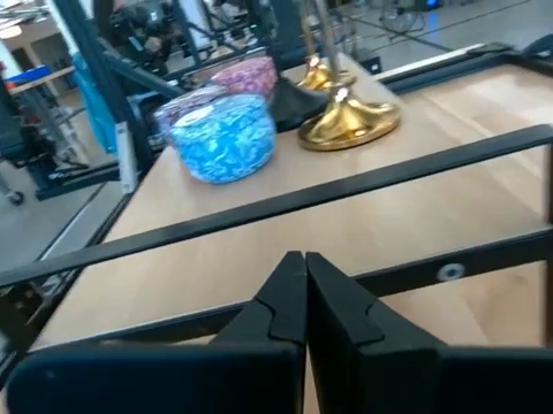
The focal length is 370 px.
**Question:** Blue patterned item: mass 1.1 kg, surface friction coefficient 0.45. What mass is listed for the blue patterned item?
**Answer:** The blue patterned item's mass is listed as 1.1 kg.

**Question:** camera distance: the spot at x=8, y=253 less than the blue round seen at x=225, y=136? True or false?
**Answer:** false

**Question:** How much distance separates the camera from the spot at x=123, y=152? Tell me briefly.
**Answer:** The depth of the spot at x=123, y=152 is 0.723 metres.

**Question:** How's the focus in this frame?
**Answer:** The image is soft overall, and the background is blurry.

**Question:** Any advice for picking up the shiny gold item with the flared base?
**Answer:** Grip the stem, keep it upright

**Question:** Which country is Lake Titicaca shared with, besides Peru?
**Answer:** Lake Titicaca is shared between Peru and Bolivia.

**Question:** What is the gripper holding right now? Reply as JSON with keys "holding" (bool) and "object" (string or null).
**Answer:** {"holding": false, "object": null}

